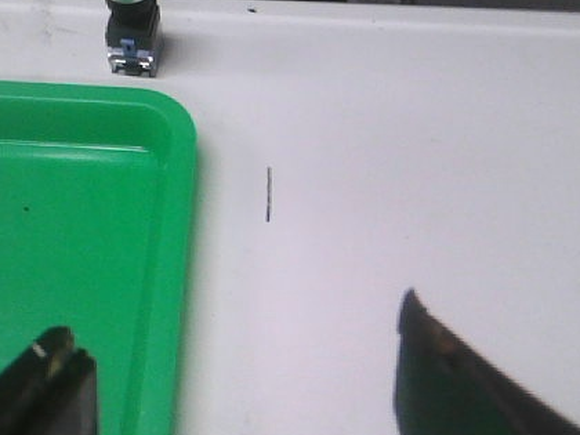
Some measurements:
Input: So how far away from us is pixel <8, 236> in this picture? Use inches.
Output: That's 14 in.
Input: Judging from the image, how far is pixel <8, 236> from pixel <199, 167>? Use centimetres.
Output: It's about 11 cm.
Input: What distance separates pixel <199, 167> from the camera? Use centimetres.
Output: The camera is 40 cm from pixel <199, 167>.
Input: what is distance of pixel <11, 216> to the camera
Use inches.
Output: That's 14 in.
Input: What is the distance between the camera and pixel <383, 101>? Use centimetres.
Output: Its depth is about 44 cm.
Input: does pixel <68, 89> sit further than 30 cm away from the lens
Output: Yes
